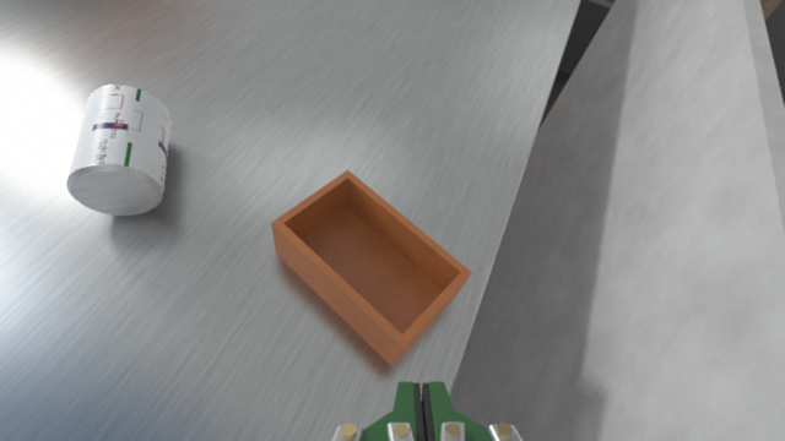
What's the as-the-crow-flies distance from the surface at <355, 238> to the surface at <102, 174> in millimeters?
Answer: 227 mm
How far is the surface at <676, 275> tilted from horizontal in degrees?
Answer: 90°
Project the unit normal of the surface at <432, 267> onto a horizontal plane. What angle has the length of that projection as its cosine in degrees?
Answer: 0°
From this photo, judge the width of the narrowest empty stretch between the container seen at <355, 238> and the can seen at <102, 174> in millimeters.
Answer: 114 mm
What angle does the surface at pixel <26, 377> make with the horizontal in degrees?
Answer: 0°
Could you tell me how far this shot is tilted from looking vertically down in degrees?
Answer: 35°
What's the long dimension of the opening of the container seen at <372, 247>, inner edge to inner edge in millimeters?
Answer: 141 mm
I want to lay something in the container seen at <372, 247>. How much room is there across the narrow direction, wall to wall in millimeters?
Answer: 79 mm
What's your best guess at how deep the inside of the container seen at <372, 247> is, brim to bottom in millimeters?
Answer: 47 mm
